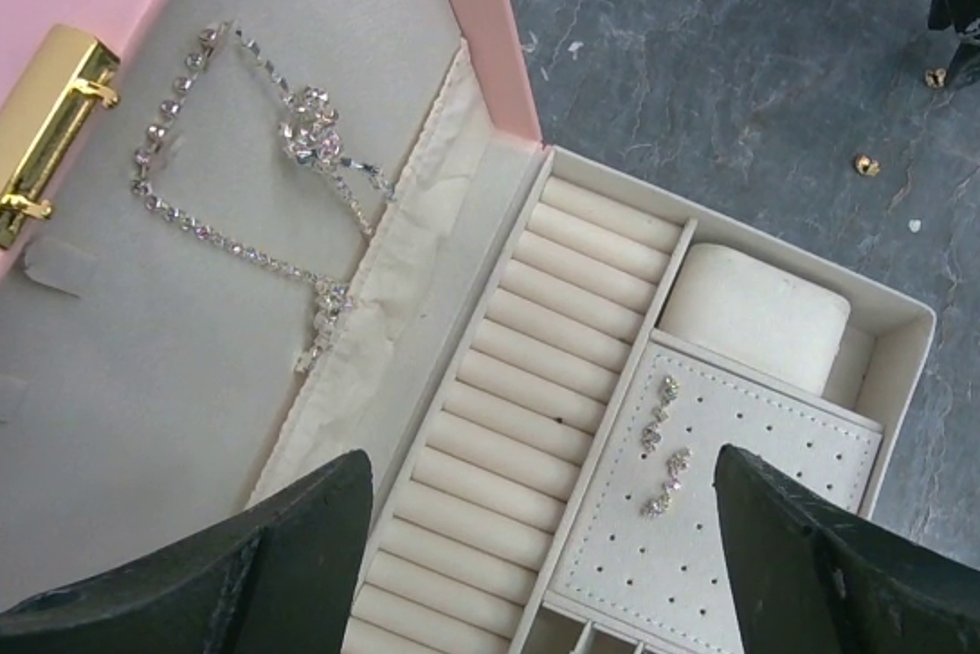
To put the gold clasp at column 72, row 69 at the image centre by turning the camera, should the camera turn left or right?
left
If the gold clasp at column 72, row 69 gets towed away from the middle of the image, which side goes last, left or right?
right
